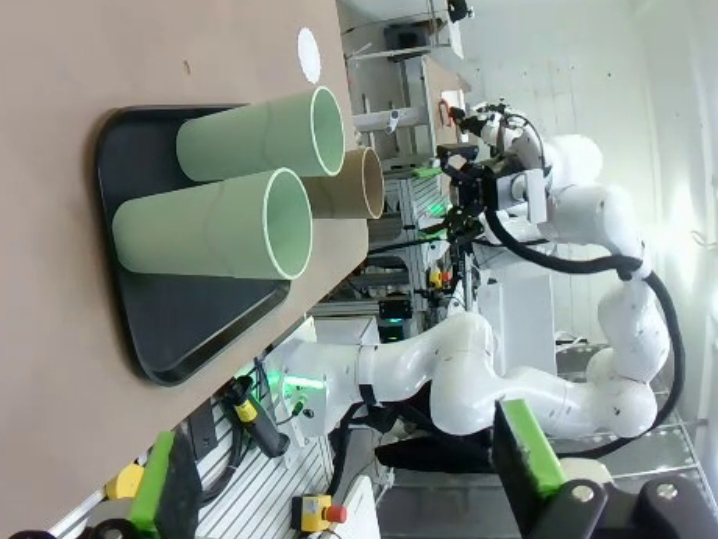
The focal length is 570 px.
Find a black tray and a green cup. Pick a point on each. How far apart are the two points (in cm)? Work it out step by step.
Black tray: pixel (180, 319), depth ≈ 56.0 cm
Green cup: pixel (291, 132), depth ≈ 51.8 cm
Difference in the image plane ≈ 21.9 cm
Depth difference = 56.0 - 51.8 = 4.2 cm
Straight-line distance = √(difference in the image plane² + depth difference²) = √(21.9² + 4.2²) = 22.3 cm
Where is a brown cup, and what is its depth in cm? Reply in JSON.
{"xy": [350, 194], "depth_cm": 70.9}
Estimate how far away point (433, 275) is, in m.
2.713
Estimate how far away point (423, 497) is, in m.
3.319
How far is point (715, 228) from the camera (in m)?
3.582
